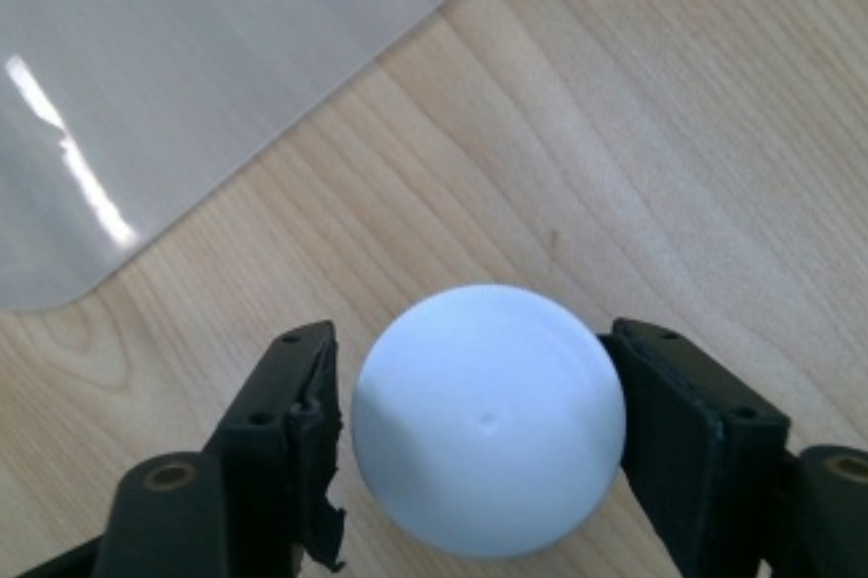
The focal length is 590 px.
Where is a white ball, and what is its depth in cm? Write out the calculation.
Pixel: (490, 409)
Edges: (353, 420), (624, 420)
Size in pixels = 624 - 353 = 271 px
Actual size ~ 3.9 cm
Distance = focal length * actual size / size in pixels = 590 * 3.9 / 271 = 8.5 cm
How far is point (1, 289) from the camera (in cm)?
14.1
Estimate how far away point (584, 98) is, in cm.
13.9
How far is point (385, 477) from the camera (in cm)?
8.5
